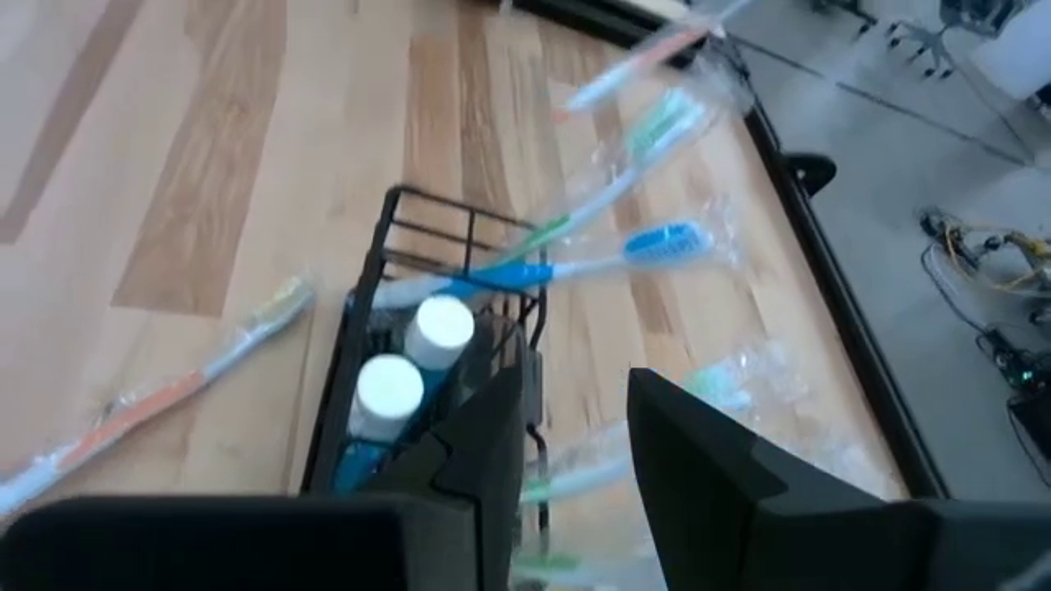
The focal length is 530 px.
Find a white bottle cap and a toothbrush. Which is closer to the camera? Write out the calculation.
White bottle cap: pixel (388, 393), depth: about 17.6 cm
Toothbrush: pixel (128, 412), depth: about 22.8 cm
Compare the depths: 17.6 < 22.8
Answer: white bottle cap
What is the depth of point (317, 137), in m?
0.355
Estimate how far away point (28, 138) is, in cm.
27.4
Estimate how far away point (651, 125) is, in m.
0.201
